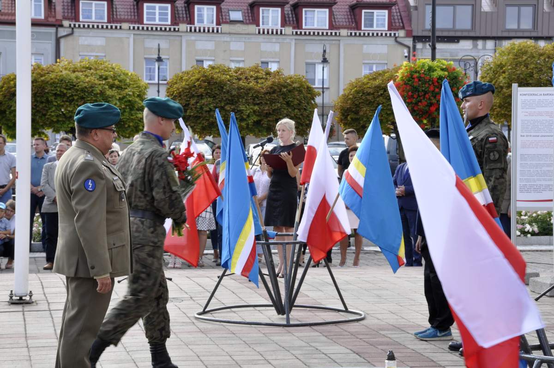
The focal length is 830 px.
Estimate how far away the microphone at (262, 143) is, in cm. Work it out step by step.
Opposite edges: (252, 148), (273, 138)
Actual span across the view ≈ 34.1 cm
Span in the image = √((273 − 252)² + (148 − 138)²) = 23 px
Distance from the camera = focal length × actual span / span in the image = 830 × 34.1 / 23 = 1230.6 cm
